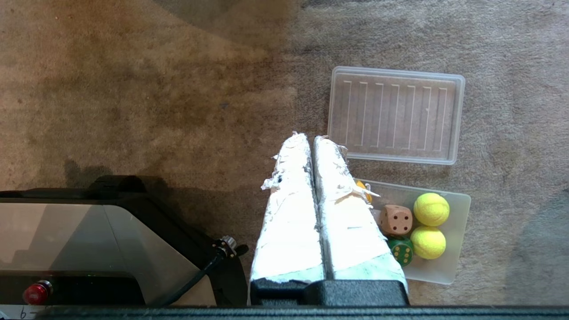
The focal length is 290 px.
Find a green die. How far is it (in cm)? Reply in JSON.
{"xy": [400, 245], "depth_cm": 56.7}
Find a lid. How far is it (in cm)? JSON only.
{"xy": [396, 108], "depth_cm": 59.4}
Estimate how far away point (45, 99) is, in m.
0.608
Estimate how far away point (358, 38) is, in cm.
58.6
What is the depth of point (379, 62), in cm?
59.0
